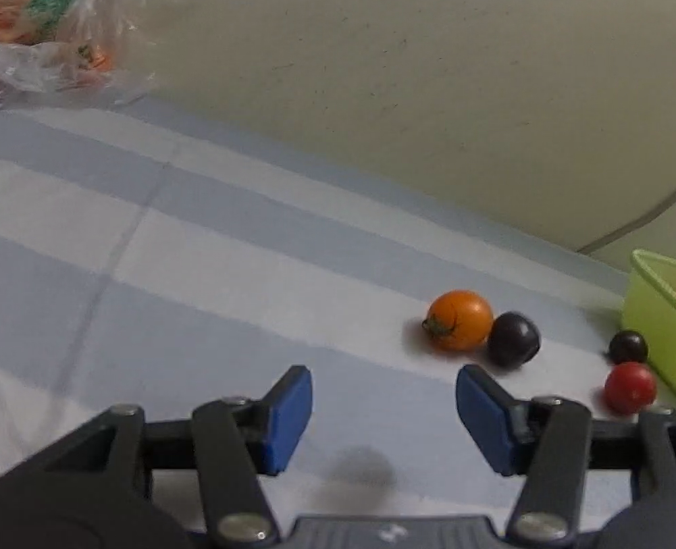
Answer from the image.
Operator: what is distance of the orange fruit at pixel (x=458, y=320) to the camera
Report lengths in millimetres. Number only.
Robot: 221
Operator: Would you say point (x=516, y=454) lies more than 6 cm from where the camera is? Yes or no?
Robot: yes
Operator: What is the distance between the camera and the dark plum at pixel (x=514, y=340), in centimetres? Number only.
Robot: 22.6
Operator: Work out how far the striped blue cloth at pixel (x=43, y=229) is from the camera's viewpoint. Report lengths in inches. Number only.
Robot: 7.6
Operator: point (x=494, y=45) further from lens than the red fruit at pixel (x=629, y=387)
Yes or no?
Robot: yes
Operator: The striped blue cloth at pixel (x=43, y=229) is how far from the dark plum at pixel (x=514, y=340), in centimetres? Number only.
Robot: 22.1
